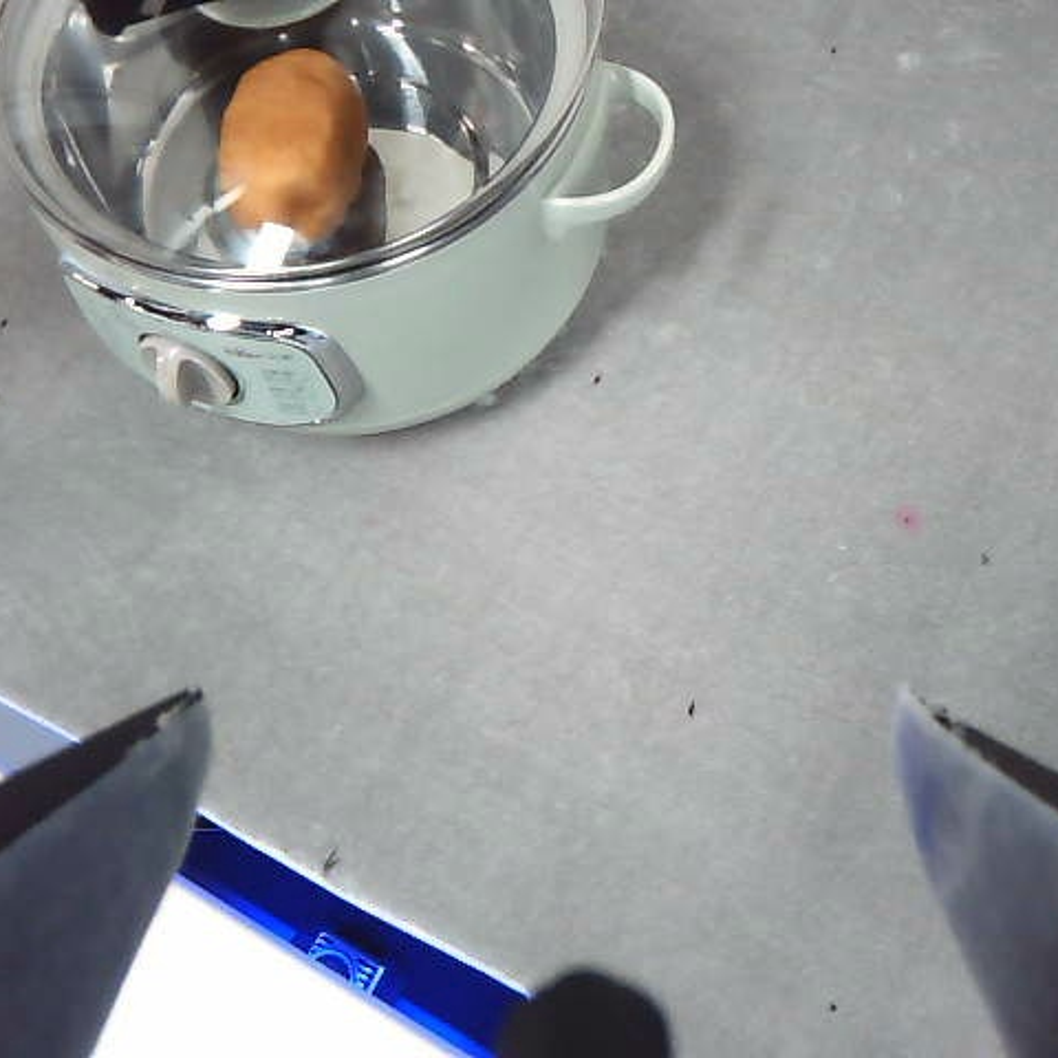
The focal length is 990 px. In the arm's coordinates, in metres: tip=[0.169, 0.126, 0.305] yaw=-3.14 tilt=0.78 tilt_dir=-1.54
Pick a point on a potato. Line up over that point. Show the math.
Potato: pixel (294, 137)
Spot straight below the gripper: (580, 875)
Gap right in the image ≈ -0.119 m
Gap up in the image ≈ 0.275 m
Image right, in the arm's axes = (cos(yaw), sin(yaw)) = (cos(-3.14), sin(-3.14)) = (-1.000, -0.002)
Image up, in the arm's axes = (-sin(yaw), cos(yaw)) = (0.002, -1.000)
Move = gap right * image right + gap up * image up = -0.119 * (-1.000, -0.002) + 0.275 * (0.002, -1.000) = (0.120, -0.275) m
Goal = tip + move = (0.169, 0.126) + (0.120, -0.275) = (0.289, -0.149) m
Distance to move = sqrt(0.120^2 + (-0.275)^2) = 0.300 m
Lined up before the move (within 0.02 m)? 0.300 >= 0.02, so no
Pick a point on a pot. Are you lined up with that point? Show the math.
Pot: pixel (404, 309)
Spot straight below the gripper: (580, 875)
Gap right in the image ≈ -0.068 m
Gap up in the image ≈ 0.194 m
Image right, in the arm's axes = (cos(yaw), sin(yaw)) = (cos(-3.14), sin(-3.14)) = (-1.000, -0.002)
Image up, in the arm's axes = (-sin(yaw), cos(yaw)) = (0.002, -1.000)
Move = gap right * image right + gap up * image up = -0.068 * (-1.000, -0.002) + 0.194 * (0.002, -1.000) = (0.068, -0.194) m
Goal = tip + move = (0.169, 0.126) + (0.068, -0.194) = (0.237, -0.068) m
Distance to move = sqrt(0.068^2 + (-0.194)^2) = 0.206 m
Lined up (within 0.02 m)? 0.206 >= 0.02, so no
